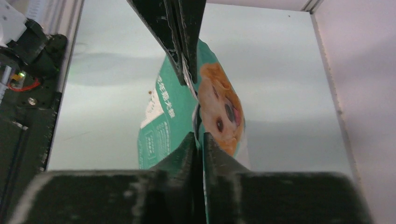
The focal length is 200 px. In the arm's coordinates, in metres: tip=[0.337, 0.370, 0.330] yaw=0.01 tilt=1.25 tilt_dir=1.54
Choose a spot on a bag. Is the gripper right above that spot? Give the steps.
Bag: at (163, 121)
Spot straight below the gripper: (180, 171)
Gap right in the image ≈ -0.030 m
Gap up in the image ≈ 0.027 m
Image right, in the arm's axes = (cos(yaw), sin(yaw)) = (cos(0.01), sin(0.01)) = (1.000, 0.010)
Image up, in the arm's axes = (-sin(yaw), cos(yaw)) = (-0.010, 1.000)
Move = gap right × image right + gap up × image up = -0.030 × (1.000, 0.010) + 0.027 × (-0.010, 1.000) = (-0.030, 0.027) m
Target = tip + move = (0.337, 0.370) + (-0.030, 0.027) = (0.307, 0.397) m
Distance to move = √((-0.030)² + 0.027²) = 0.040 m
Lined up (within 0.02 m)? 0.040 ≥ 0.02, so no
